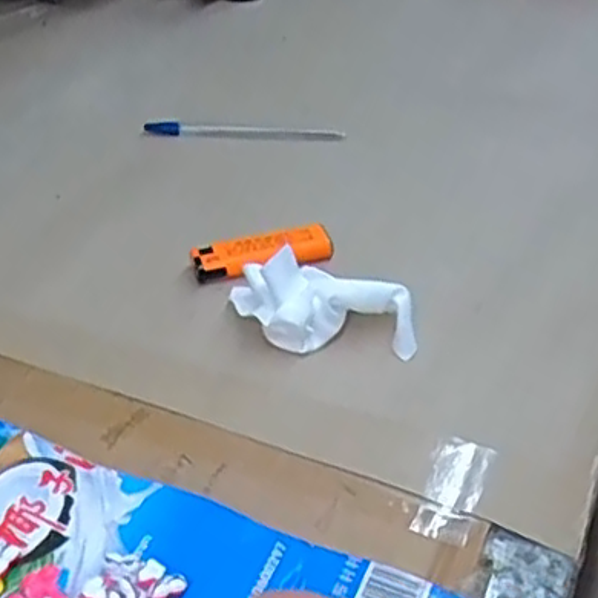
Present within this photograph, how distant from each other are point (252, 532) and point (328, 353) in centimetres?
11.1

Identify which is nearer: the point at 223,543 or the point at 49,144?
the point at 223,543

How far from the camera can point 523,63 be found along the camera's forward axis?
656 millimetres

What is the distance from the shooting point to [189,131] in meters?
0.615

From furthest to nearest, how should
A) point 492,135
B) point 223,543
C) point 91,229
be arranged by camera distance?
1. point 492,135
2. point 91,229
3. point 223,543

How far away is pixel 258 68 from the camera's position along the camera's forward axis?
0.690 m

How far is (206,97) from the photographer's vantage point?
2.149 feet

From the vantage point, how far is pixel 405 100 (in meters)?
0.616

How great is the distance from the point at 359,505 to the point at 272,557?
0.047m

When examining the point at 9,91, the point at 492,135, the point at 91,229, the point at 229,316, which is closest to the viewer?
the point at 229,316

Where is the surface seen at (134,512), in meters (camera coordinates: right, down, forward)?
(-0.069, 0.090, 0.367)

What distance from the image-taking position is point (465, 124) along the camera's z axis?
2.018ft

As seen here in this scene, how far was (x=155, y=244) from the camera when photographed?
51.8 centimetres

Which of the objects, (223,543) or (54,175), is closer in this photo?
(223,543)

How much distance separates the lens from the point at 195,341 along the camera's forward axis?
1.485 feet

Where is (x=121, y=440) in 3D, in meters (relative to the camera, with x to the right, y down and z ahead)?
(-0.081, 0.065, 0.401)

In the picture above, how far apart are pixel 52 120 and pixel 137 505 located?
0.367 metres

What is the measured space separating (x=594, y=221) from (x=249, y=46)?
0.330m

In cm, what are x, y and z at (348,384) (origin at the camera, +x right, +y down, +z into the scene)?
(2.5, 4.2, 42.9)

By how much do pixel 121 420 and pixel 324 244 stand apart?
15.7cm

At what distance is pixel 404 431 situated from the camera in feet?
1.343

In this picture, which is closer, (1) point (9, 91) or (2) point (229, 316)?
(2) point (229, 316)

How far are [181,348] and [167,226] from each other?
0.369ft
